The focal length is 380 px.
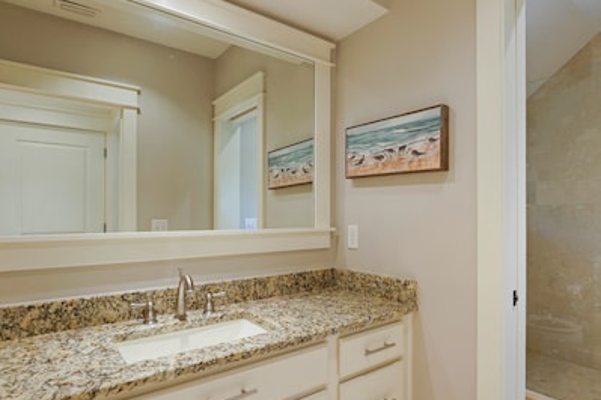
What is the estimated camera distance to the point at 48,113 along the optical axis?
1.53 meters

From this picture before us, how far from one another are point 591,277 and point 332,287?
6.68 ft

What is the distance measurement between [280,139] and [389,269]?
33.4 inches

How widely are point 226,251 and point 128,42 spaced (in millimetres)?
908

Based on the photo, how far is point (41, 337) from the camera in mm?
1378

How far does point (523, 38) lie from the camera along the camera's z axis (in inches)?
51.1

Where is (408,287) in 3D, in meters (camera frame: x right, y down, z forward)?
(0.48, 0.38, 1.58)

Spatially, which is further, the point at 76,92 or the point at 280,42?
the point at 280,42

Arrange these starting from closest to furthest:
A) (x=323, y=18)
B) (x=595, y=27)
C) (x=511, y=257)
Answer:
(x=511, y=257), (x=323, y=18), (x=595, y=27)

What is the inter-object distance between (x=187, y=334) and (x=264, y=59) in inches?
49.7

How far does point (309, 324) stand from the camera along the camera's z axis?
54.1 inches

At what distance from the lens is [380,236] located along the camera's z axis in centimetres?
177

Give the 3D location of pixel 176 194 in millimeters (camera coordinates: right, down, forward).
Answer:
(-488, -18, 1720)

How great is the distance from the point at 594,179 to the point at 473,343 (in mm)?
1987

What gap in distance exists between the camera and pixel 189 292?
5.20 ft

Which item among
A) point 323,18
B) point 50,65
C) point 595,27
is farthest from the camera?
point 595,27

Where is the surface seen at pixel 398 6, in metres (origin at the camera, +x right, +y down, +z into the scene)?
(0.46, -0.88, 1.71)

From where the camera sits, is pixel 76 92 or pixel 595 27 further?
pixel 595 27

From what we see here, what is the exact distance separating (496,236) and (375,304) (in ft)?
2.02

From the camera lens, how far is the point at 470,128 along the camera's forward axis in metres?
1.37

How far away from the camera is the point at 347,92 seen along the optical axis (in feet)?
6.54

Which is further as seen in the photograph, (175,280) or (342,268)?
(342,268)

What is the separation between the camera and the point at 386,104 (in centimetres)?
175
